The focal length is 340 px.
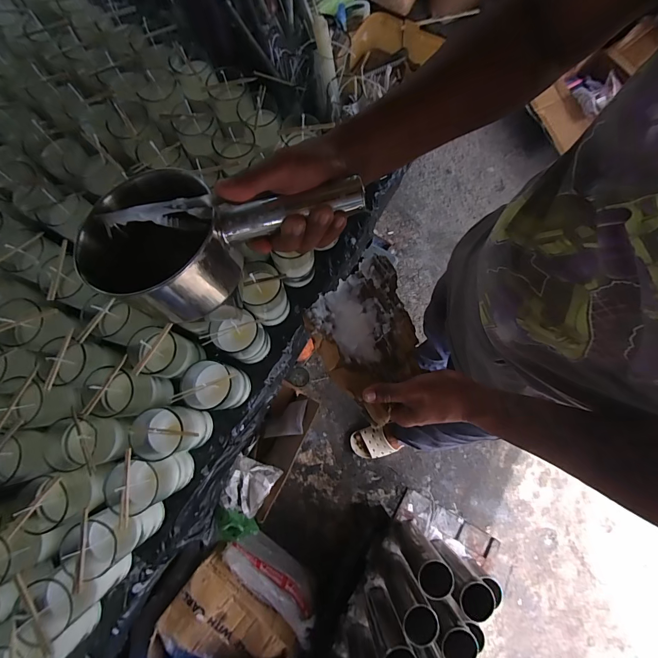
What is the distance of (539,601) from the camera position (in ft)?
3.558

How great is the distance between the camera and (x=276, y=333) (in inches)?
23.21

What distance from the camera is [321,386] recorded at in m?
1.229

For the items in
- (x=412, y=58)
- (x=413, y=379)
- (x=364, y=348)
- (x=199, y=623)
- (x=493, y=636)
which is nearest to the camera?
(x=413, y=379)

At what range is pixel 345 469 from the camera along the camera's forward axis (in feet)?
3.774

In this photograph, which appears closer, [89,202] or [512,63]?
[512,63]

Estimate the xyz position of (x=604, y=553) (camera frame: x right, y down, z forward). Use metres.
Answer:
(0.936, 0.762, 1.161)

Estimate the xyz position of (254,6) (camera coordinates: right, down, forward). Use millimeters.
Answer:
(-129, -559, 594)

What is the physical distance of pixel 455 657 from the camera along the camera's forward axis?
2.244 ft

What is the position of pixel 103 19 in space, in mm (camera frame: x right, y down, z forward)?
(-380, -522, 576)

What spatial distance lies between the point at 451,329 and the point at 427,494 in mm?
803

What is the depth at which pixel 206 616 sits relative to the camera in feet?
2.669

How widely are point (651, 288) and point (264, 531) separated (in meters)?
1.170

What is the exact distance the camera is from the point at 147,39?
0.576 m

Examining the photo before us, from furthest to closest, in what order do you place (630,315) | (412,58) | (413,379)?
(412,58)
(413,379)
(630,315)

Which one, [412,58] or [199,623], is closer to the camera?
[412,58]

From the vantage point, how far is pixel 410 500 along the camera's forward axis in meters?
0.950

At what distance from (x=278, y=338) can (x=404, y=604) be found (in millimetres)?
745

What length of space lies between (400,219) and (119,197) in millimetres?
1191

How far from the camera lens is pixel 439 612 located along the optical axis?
2.374 feet

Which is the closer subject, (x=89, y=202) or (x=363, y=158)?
(x=363, y=158)

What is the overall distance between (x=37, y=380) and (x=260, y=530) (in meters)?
0.854

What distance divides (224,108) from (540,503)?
1.413 meters
